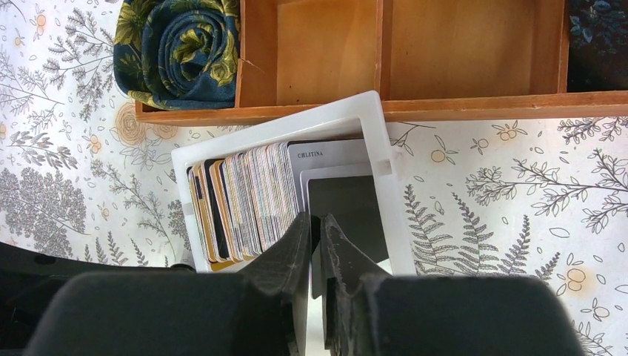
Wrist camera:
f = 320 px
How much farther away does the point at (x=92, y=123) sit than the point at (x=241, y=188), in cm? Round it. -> Looks like 14 cm.
